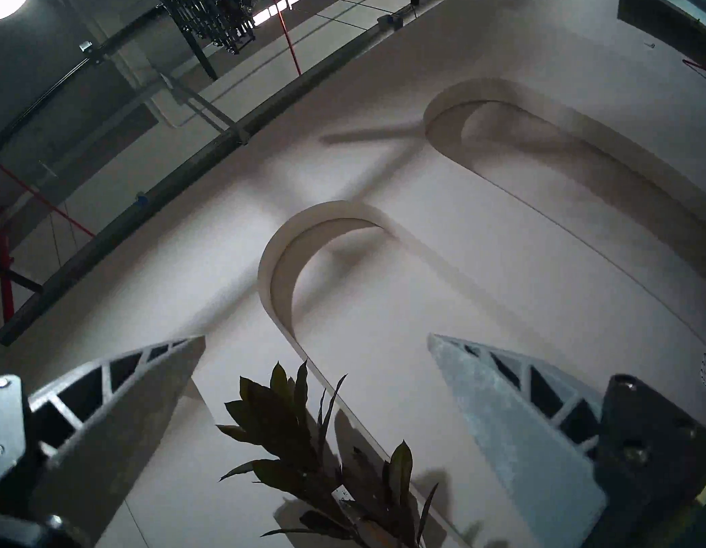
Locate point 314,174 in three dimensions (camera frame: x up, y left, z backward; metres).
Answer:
(0.596, 0.222, -1.922)

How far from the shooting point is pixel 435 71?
2.111 m

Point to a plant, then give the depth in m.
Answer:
(316,454), 1.191 m

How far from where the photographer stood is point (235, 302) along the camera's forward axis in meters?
1.664

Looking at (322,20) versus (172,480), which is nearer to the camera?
(172,480)

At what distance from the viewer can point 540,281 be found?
1.437 metres

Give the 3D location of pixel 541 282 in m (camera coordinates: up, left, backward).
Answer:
(-0.044, -0.824, -1.434)

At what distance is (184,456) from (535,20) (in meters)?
3.720

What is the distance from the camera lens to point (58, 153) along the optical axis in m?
2.718

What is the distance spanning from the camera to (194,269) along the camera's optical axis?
1.799m

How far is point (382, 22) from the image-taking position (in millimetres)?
2462

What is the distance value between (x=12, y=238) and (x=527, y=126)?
16.265 ft

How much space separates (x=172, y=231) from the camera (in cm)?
195.9

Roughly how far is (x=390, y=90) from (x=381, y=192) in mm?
863

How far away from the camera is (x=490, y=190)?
1663mm

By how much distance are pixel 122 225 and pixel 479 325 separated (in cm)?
228.0

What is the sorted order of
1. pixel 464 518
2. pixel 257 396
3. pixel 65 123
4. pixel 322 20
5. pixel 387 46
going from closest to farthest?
pixel 257 396 < pixel 464 518 < pixel 387 46 < pixel 65 123 < pixel 322 20

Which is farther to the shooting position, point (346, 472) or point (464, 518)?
point (464, 518)
